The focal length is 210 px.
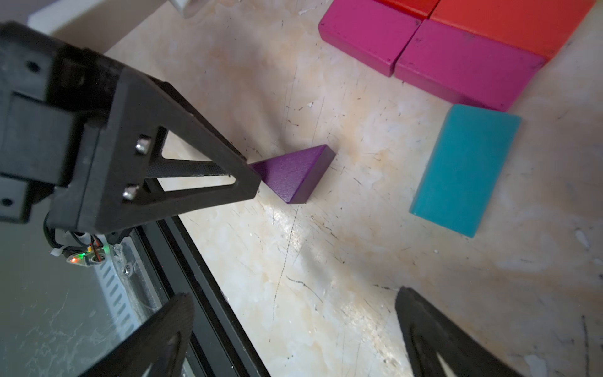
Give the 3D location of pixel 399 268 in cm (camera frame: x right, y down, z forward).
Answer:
(6.5, 5.0, 13.1)

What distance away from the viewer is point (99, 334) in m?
0.234

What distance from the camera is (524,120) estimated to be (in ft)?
0.374

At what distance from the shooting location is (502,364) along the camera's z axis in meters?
0.057

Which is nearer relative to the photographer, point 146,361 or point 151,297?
point 146,361

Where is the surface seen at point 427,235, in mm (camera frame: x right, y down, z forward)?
(80, 30, 127)

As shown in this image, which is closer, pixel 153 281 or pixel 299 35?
pixel 299 35

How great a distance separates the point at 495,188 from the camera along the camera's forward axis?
0.382 ft

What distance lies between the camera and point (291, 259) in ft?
0.522

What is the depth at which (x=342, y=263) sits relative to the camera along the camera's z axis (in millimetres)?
145

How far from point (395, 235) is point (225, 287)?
0.462 feet

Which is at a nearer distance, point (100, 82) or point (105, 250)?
point (100, 82)

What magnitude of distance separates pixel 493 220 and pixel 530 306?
4.2 cm

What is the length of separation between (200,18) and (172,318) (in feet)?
0.837

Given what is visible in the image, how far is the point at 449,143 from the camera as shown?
0.114 meters

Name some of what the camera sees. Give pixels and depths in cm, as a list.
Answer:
- teal block (463, 173): 11.0 cm

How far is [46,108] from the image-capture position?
7.2 centimetres

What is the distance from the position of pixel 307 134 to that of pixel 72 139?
0.127m
